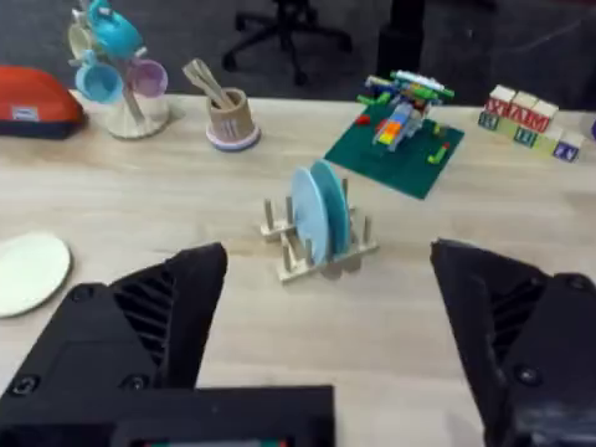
the round pencil cup @ <227, 118> observed depth (meters): 0.65
the dish rack @ <352, 252> observed depth (meters): 0.55
the mug tree @ <109, 75> observed depth (meters): 0.65
point <451, 29> observed depth (meters): 2.37
point <384, 174> observed depth (meters): 0.64
point <139, 24> observed depth (meters): 2.58
estimated depth of point <190, 194> (meters): 0.64
